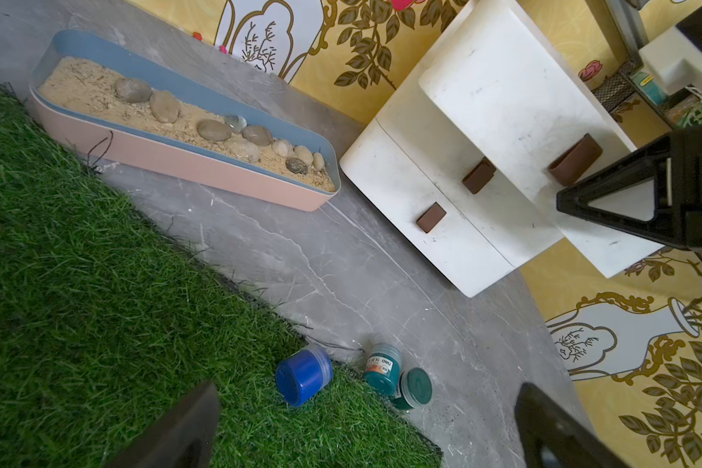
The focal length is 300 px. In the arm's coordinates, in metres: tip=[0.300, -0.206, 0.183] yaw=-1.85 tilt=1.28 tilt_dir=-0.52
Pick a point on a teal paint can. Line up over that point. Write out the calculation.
Teal paint can: pixel (385, 358)
Going straight down, the gripper lands at: (203, 457)
Error right in the picture ≈ 0.138 m
Error up in the picture ≈ 0.081 m
Picture right, in the arm's axes = (cos(yaw), sin(yaw)) = (cos(-1.85), sin(-1.85)) = (-0.276, -0.961)
Picture up, in the arm's axes = (-sin(yaw), cos(yaw)) = (0.961, -0.276)
Move = error right · picture right + error up · picture up = 0.138 · (-0.276, -0.961) + 0.081 · (0.961, -0.276) = (0.040, -0.155) m
New position = tip + move = (0.300, -0.206) + (0.040, -0.155) = (0.340, -0.361) m
Length of the move = √(0.040² + (-0.155)²) = 0.160 m
Already lined up (within 0.02 m)? 0.160 ≥ 0.02, so no
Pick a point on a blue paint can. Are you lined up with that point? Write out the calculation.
Blue paint can: pixel (303, 374)
Going straight down, the gripper lands at: (203, 457)
Error right in the picture ≈ 0.048 m
Error up in the picture ≈ 0.049 m
Picture right, in the arm's axes = (cos(yaw), sin(yaw)) = (cos(-1.85), sin(-1.85)) = (-0.276, -0.961)
Picture up, in the arm's axes = (-sin(yaw), cos(yaw)) = (0.961, -0.276)
Move = error right · picture right + error up · picture up = 0.048 · (-0.276, -0.961) + 0.049 · (0.961, -0.276) = (0.034, -0.060) m
New position = tip + move = (0.300, -0.206) + (0.034, -0.060) = (0.334, -0.266) m
Length of the move = √(0.034² + (-0.060)²) = 0.069 m
Lined up (within 0.02 m)? 0.069 ≥ 0.02, so no
